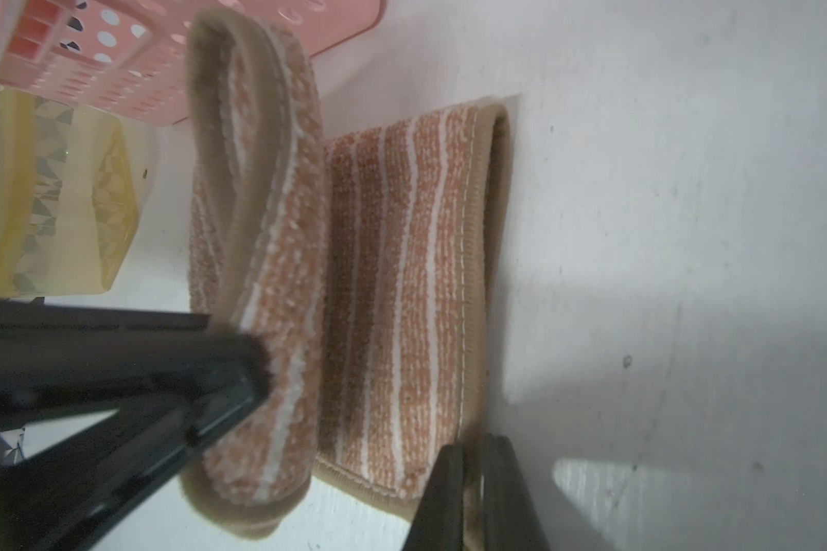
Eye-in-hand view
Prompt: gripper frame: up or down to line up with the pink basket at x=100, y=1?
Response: up

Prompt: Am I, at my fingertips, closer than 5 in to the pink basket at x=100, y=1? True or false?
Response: false

